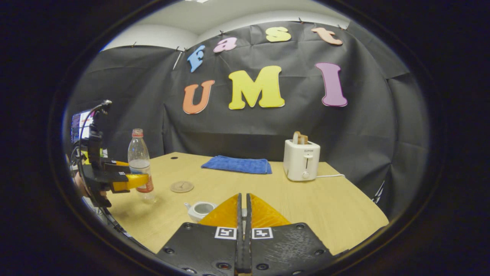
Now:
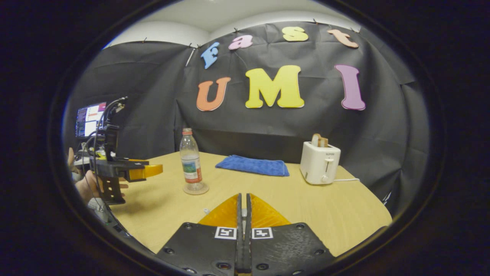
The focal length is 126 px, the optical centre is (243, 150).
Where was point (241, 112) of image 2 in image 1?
[225, 114]
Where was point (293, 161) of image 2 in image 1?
[276, 159]
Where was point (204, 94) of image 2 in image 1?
[190, 98]
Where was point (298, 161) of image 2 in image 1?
[281, 159]
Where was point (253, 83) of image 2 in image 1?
[235, 85]
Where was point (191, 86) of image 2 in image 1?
[178, 89]
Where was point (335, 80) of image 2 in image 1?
[315, 78]
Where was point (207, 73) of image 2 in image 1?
[193, 76]
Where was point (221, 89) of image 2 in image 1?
[206, 92]
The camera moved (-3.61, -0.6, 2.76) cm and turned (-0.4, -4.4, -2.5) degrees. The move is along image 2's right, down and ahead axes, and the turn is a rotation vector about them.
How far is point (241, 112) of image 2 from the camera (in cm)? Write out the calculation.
Match in image 1: (225, 114)
Lens distortion: too large to triangulate
Depth ≈ 81.4 cm
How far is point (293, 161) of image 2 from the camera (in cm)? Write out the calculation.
Match in image 1: (276, 159)
Lens distortion: small
Without the rotation = (276, 159) rotated by (0.4, 4.4, 2.5) degrees = (286, 160)
Disparity in x = 286 - 293 = -7 px, too small to triangulate
Depth ≈ 71.8 cm
